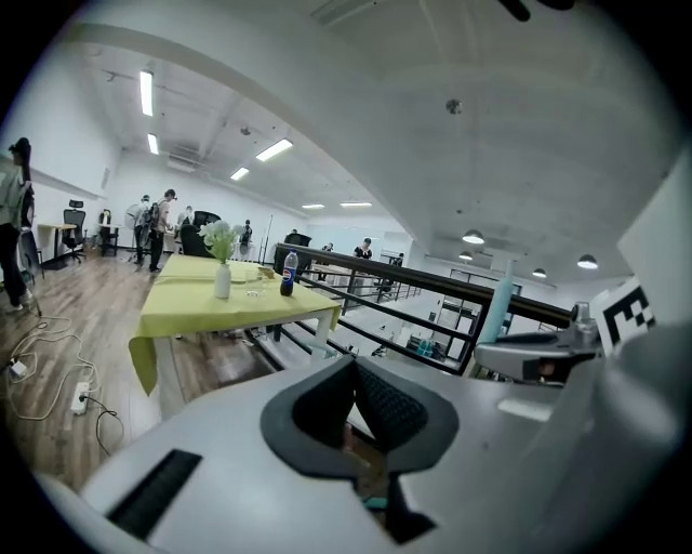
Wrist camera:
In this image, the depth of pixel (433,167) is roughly eight feet.
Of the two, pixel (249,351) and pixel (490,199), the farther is pixel (490,199).
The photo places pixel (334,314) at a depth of three feet.
